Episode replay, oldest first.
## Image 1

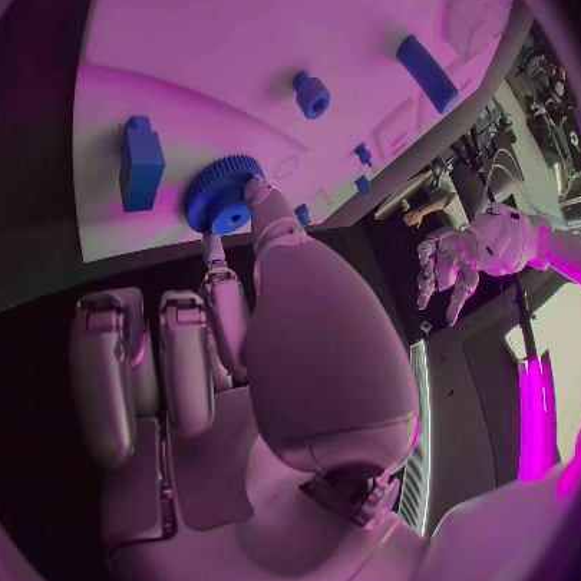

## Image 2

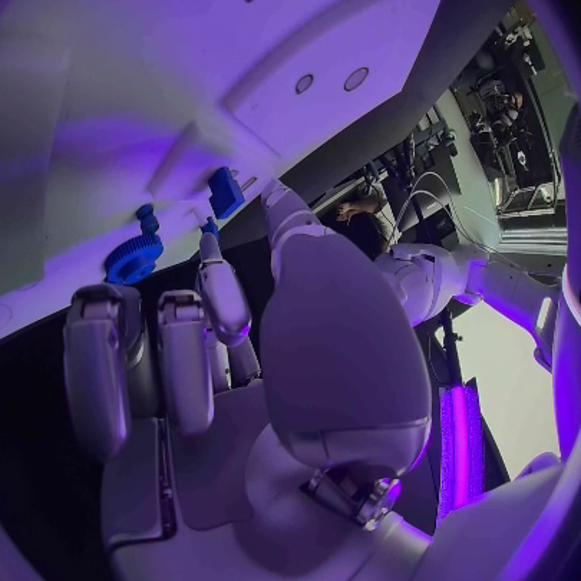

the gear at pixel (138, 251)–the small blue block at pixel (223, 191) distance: 9 cm.
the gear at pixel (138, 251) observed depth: 13 cm.
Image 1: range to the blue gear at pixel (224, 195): 10 cm.
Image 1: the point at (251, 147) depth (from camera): 10 cm.
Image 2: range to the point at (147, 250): 14 cm.
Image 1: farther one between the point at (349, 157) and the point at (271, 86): The point at (349, 157).
